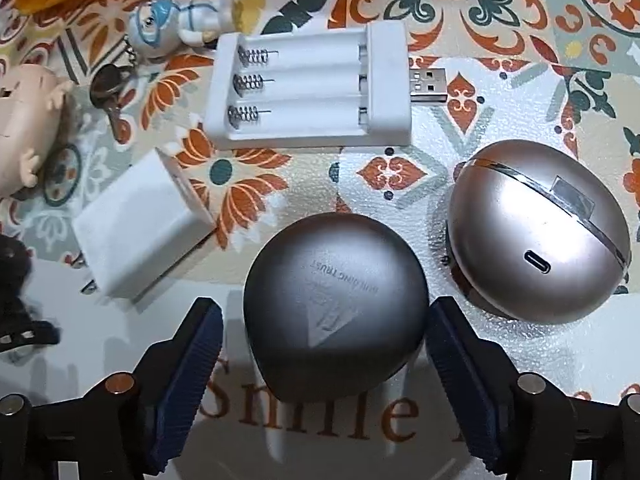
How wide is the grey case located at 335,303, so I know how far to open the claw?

52 millimetres.

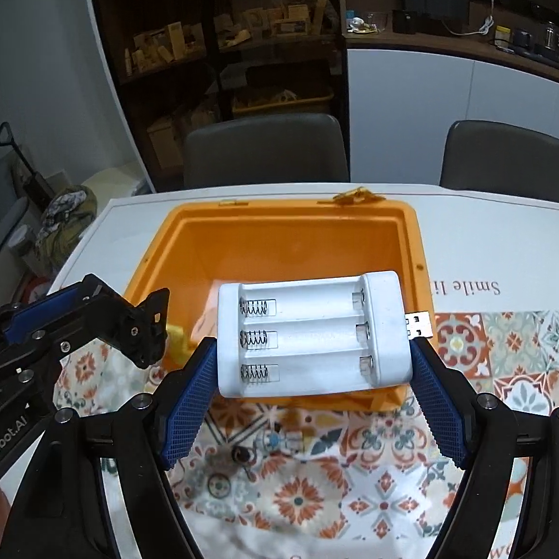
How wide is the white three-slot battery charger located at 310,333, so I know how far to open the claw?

47 millimetres.

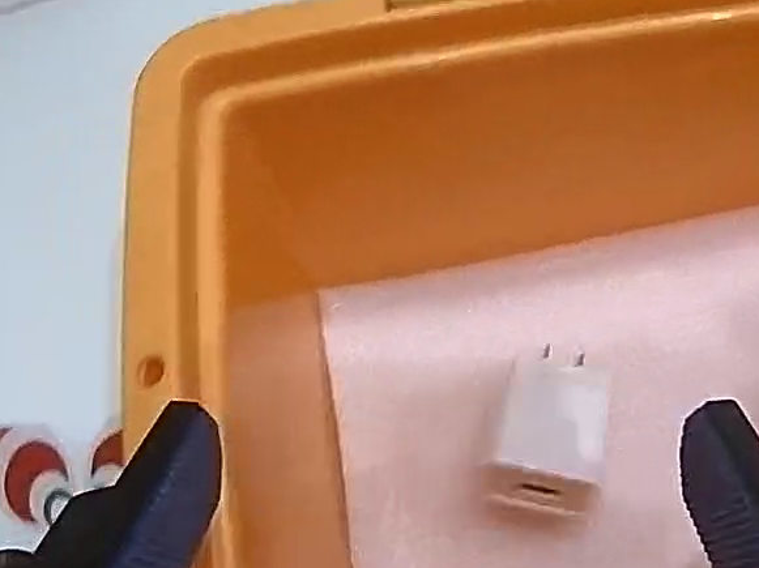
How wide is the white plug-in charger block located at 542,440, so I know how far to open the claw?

36 millimetres.

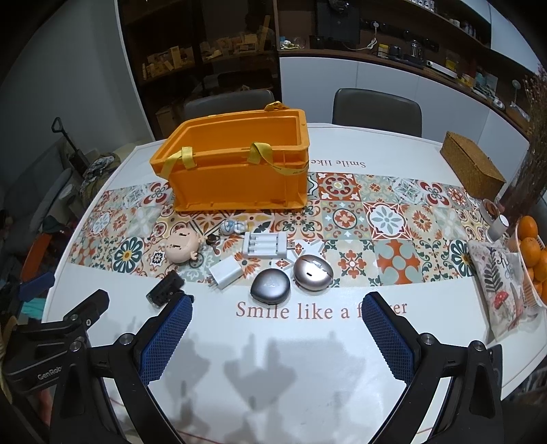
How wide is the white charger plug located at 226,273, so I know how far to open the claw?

48 millimetres.

